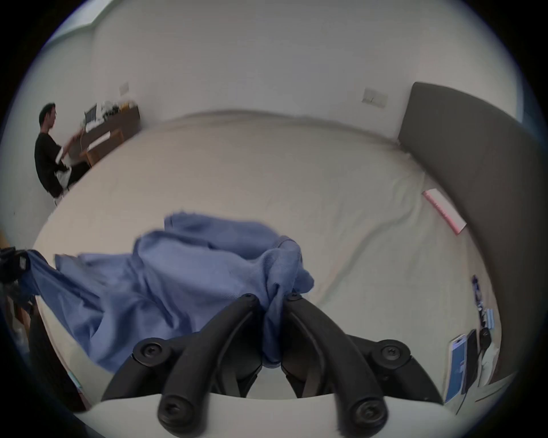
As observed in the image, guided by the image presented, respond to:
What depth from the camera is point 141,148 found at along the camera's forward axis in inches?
24.47

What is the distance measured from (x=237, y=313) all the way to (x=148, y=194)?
0.449 meters

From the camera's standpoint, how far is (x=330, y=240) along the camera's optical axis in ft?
0.930

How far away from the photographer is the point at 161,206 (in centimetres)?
32.6

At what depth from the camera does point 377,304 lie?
0.657 ft

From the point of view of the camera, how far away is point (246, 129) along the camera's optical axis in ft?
2.289

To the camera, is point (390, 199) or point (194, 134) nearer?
point (390, 199)

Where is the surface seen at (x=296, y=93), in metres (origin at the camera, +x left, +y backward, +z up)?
(-0.148, -0.850, 0.834)

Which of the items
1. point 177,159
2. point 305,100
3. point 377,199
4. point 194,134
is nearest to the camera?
point 377,199

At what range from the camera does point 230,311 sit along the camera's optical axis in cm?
7.7

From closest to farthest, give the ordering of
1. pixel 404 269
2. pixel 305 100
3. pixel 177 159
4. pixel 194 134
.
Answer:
pixel 404 269 → pixel 177 159 → pixel 194 134 → pixel 305 100

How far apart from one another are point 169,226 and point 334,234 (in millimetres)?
312

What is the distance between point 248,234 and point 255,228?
2.3 cm

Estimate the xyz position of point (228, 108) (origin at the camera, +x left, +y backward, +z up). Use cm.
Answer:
(33.8, -98.3, 81.9)

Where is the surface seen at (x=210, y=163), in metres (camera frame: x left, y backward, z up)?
(0.198, -0.461, 0.176)

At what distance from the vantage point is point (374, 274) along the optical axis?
0.777ft

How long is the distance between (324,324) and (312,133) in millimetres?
804

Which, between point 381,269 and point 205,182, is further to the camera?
point 205,182

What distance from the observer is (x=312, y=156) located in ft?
1.688

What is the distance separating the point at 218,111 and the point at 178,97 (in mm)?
404

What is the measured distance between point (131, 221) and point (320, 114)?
3.836 ft

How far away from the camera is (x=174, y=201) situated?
341mm

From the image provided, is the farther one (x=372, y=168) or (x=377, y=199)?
(x=372, y=168)
